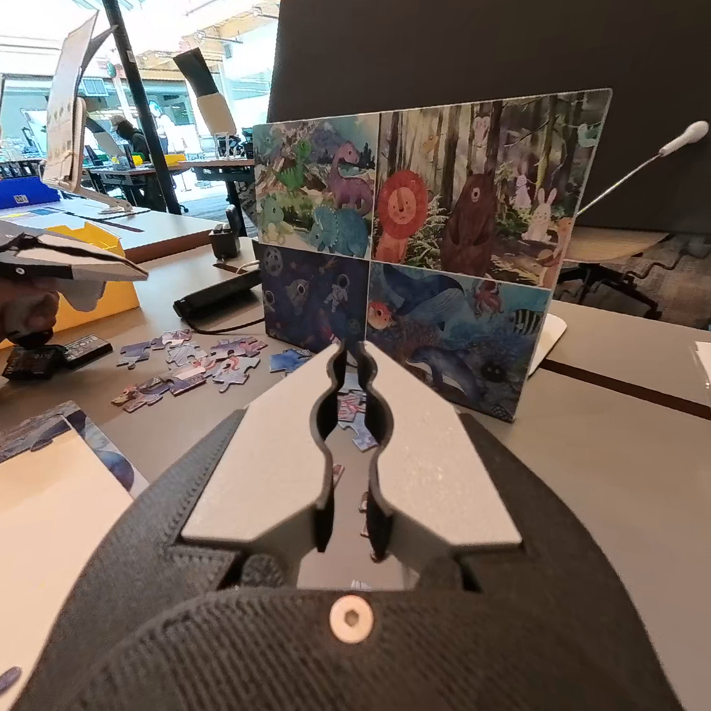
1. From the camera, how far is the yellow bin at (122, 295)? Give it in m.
0.528 meters
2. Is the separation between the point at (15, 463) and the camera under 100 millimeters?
Nope
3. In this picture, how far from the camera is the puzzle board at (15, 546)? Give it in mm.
217 millimeters
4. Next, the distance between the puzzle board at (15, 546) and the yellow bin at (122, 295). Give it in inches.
15.6 inches
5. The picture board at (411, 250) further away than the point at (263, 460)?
Yep
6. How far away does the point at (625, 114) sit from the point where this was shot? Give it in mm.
233 millimeters
